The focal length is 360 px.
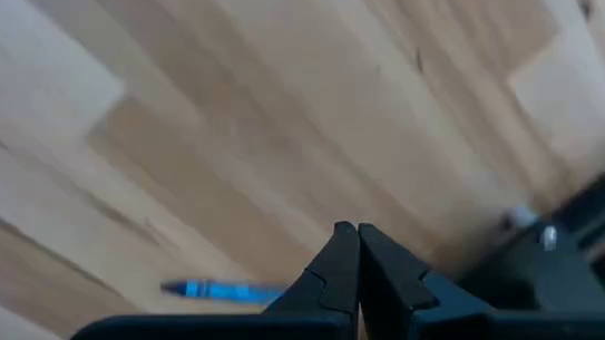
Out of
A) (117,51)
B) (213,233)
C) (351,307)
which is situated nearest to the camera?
(351,307)

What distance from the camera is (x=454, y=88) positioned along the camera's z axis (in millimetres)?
171

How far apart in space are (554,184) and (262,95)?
17.0 centimetres

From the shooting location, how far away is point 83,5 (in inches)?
5.78

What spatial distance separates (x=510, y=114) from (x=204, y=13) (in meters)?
0.15

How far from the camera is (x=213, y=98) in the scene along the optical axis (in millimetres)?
164

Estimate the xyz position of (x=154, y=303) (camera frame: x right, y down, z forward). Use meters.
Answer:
(-0.081, 0.073, 0.201)

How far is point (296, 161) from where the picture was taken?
178 mm

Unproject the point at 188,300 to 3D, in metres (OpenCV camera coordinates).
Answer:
(-0.062, 0.072, 0.202)

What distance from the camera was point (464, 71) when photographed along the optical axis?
16.8 centimetres

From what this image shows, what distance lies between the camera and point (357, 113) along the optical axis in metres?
0.17

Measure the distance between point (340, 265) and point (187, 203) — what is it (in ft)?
0.41

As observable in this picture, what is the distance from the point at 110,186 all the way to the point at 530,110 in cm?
21.1

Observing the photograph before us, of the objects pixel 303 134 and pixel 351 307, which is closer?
pixel 351 307

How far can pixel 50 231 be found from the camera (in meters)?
0.18

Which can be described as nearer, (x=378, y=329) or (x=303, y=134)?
(x=378, y=329)

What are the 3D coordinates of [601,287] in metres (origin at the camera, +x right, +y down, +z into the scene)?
(0.172, 0.067, 0.193)

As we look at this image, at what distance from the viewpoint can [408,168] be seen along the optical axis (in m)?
0.18

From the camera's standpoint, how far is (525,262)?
0.602 ft

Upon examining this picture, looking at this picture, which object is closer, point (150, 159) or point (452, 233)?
point (150, 159)

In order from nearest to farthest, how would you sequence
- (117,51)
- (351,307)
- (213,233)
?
1. (351,307)
2. (117,51)
3. (213,233)

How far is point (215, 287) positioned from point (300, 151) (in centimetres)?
9.0

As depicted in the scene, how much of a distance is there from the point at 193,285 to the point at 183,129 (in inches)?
3.41
